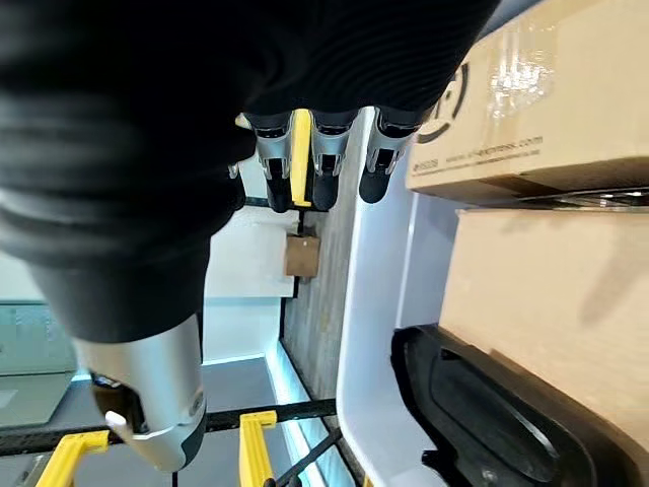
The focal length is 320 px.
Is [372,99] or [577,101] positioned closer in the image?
[372,99]

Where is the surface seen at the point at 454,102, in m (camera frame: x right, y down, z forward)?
(0.155, -0.166, 0.341)

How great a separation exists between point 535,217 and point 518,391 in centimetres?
15.7

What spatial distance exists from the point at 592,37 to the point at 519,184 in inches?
4.66

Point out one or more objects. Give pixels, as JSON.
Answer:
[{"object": "printed carton", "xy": [548, 100]}]

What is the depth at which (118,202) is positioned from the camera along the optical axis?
0.049m

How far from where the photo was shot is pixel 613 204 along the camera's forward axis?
25.6 centimetres

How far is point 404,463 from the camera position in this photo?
403 millimetres

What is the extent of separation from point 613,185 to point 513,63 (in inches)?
5.21

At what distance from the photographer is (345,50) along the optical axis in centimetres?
6.8

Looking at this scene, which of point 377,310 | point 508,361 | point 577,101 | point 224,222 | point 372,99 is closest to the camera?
point 224,222

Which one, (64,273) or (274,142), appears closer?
(64,273)

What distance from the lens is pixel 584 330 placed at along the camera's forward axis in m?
0.255

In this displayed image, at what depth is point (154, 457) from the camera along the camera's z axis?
78mm

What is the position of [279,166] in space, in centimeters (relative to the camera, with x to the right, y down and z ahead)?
(-1.4, -4.5, 15.6)

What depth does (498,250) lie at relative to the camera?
336mm

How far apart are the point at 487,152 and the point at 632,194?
4.52 inches

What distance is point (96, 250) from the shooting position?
0.051 meters
